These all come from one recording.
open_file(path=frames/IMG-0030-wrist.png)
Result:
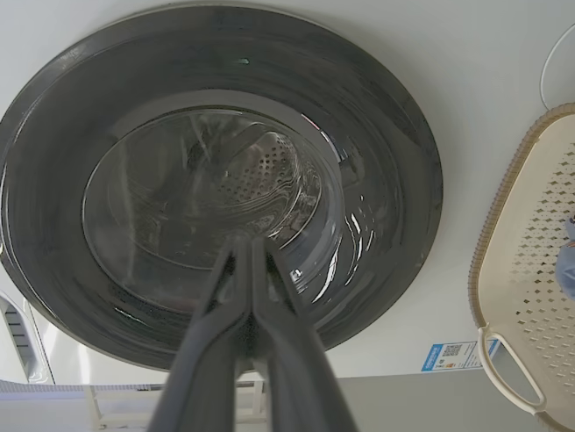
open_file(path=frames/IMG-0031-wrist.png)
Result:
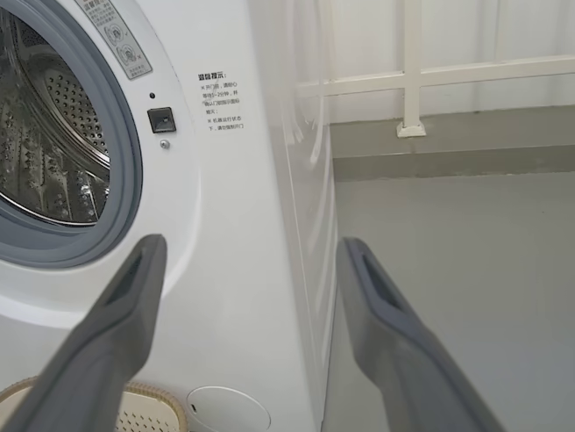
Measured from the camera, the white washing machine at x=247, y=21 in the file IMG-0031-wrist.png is 0.28 m away.
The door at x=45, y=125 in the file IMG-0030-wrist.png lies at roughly 0.34 m from the camera.
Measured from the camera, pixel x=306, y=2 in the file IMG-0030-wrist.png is 0.35 m away.
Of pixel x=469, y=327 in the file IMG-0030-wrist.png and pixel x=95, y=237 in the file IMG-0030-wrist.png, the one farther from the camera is pixel x=469, y=327 in the file IMG-0030-wrist.png.
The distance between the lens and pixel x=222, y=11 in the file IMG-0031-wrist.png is 0.27 m.
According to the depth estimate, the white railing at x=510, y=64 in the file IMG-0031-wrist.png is 1.01 m from the camera.
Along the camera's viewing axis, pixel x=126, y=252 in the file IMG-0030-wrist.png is 0.50 m out.
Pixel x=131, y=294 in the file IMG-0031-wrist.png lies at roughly 0.08 m from the camera.
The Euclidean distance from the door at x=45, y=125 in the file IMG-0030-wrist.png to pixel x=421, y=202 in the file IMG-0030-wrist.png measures 0.36 m.
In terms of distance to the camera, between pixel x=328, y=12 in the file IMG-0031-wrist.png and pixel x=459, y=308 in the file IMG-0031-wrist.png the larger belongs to pixel x=328, y=12 in the file IMG-0031-wrist.png.
